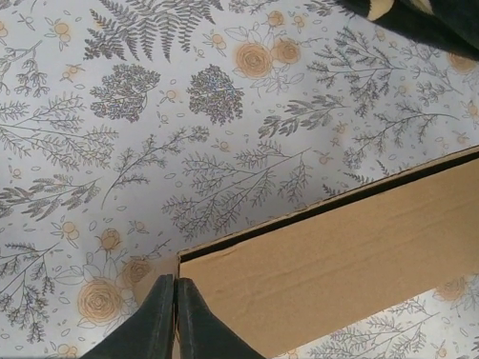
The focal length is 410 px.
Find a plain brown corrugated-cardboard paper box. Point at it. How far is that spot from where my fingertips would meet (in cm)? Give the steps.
Where the fingertips would meet: pixel (178, 284), depth ≈ 14.9 cm
Plain brown corrugated-cardboard paper box: pixel (296, 276), depth ≈ 20.6 cm
Forward = object depth - fingertip depth = 20.6 - 14.9 = 5.7 cm
Right of the fingertips ≈ 5.8 cm
Down from the fingertips ≈ 0.3 cm
Straight-line distance = √(forward² + right² + down²) = √(5.7² + 5.8² + 0.3²) = 8.1 cm
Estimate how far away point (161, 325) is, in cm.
9.8
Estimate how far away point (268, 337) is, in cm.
20.1
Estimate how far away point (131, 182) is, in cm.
38.5
